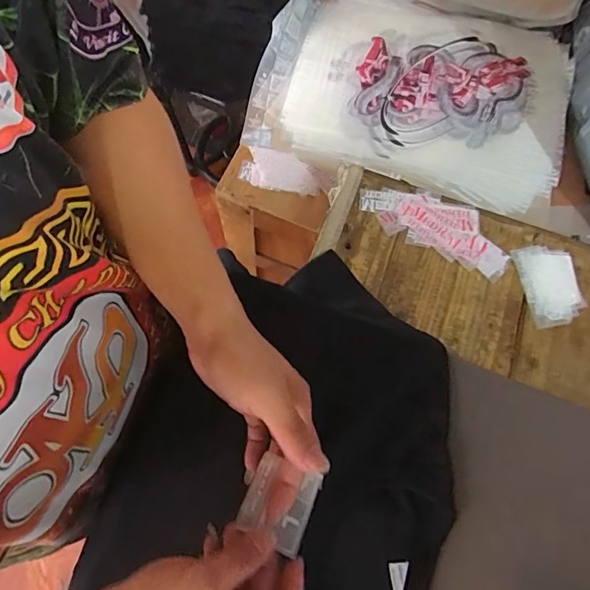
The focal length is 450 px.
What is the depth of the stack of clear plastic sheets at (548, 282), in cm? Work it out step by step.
Edge pixels: (536, 246), (564, 325)
Real size ≈ 11.6 cm
Size in pixels = √((564 - 536)² + (325 - 246)²) = 84 px
Depth = focal length × real size / size in pixels = 450 × 11.6 / 84 = 62.1 cm
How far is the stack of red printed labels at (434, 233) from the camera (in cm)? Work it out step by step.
Edge pixels: (362, 192), (509, 259)
Real size ≈ 23.6 cm
Size in pixels = √((509 - 362)² + (259 - 192)²) = 162 px
Depth = focal length × real size / size in pixels = 450 × 23.6 / 162 = 65.6 cm
